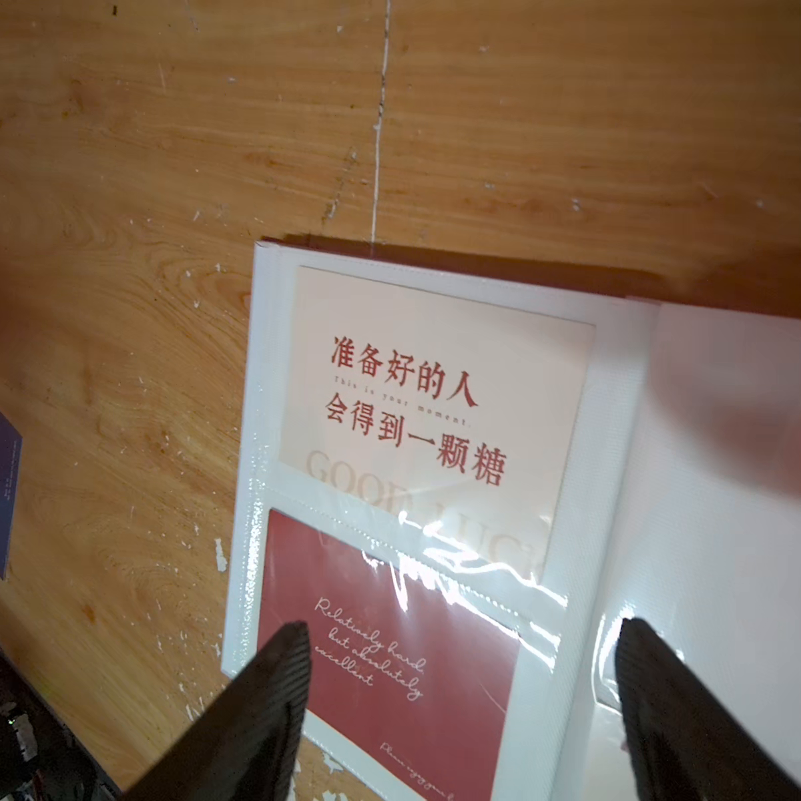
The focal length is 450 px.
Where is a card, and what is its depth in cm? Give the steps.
Pixel: (414, 665)
Edge pixels: (265, 561), (500, 739)
Size in pixels = sqrt((500 - 265)**2 + (739 - 561)**2) = 295 px
Physical size ~ 14.7 cm
Depth = focal length * physical size / size in pixels = 450 * 14.7 / 295 = 22.4 cm
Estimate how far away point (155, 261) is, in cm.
28.6
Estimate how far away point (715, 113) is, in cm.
14.8
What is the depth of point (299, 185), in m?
0.228
